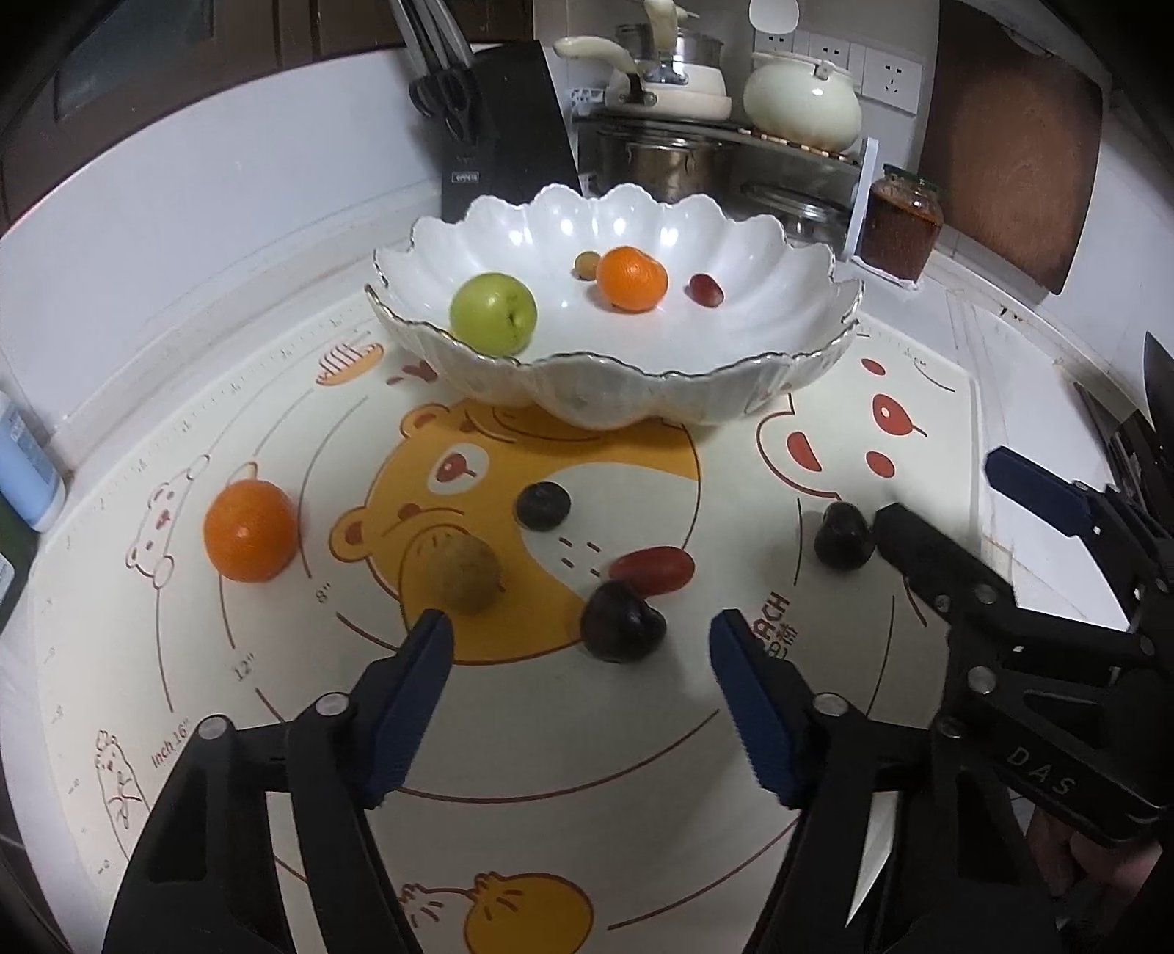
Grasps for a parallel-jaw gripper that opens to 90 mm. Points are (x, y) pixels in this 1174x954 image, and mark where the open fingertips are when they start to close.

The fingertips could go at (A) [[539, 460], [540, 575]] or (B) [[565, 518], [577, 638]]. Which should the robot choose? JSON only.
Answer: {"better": "A", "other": "finger_hits_object"}

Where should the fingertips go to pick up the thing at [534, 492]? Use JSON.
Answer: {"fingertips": [[543, 476], [544, 552]]}

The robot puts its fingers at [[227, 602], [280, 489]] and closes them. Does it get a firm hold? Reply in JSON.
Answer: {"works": true}

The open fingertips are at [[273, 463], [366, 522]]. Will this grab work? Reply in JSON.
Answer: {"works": false, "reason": "misses"}

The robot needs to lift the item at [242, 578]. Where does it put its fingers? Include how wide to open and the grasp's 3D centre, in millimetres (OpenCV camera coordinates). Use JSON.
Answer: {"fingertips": [[214, 599], [313, 494]], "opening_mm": 70, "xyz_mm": [-143, 21, 165]}

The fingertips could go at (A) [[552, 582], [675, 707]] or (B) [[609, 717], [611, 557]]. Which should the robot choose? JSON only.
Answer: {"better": "A", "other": "blocked"}

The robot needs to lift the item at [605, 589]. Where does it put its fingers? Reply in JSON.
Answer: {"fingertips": [[524, 610], [718, 657]]}

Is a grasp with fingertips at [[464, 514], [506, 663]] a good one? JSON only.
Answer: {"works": true}

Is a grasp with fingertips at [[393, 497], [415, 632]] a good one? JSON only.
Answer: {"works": false, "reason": "misses"}

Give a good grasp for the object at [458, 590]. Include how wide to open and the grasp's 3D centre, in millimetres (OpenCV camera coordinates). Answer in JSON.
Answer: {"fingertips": [[412, 610], [527, 561]], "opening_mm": 47, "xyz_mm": [-41, 32, 161]}

